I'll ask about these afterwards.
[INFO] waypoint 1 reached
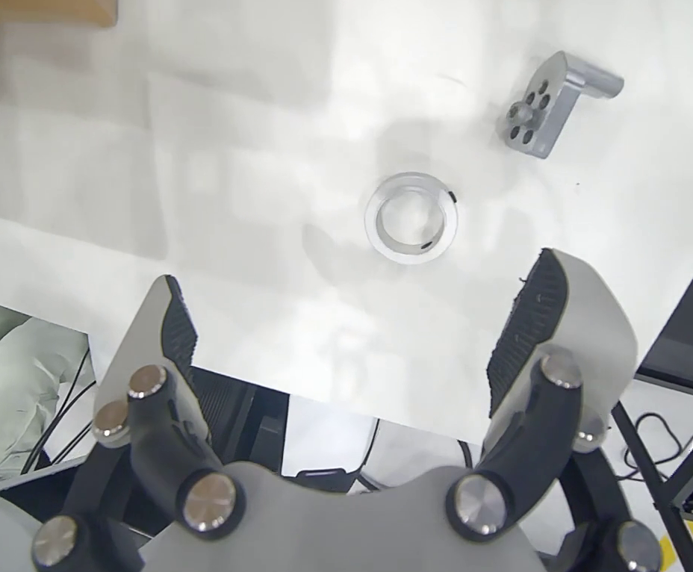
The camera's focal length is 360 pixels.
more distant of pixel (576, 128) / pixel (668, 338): Pixel (668, 338).
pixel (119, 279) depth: 27cm.
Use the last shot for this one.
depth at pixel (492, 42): 15cm.
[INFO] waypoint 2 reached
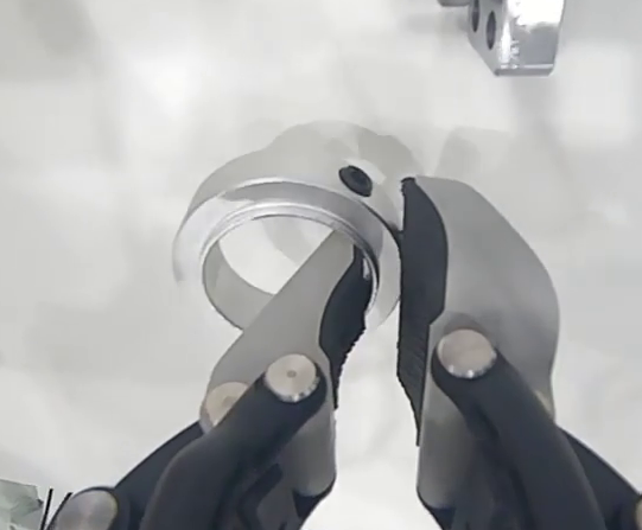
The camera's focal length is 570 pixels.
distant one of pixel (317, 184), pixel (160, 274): Pixel (160, 274).
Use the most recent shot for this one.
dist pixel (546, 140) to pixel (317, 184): 5cm.
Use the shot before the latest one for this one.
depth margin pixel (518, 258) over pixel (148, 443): 12cm.
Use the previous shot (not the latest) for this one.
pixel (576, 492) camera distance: 8cm.
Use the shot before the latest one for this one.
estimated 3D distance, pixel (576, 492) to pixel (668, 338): 87cm.
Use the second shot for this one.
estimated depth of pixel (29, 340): 23cm.
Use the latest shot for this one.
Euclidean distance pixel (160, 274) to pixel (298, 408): 11cm.
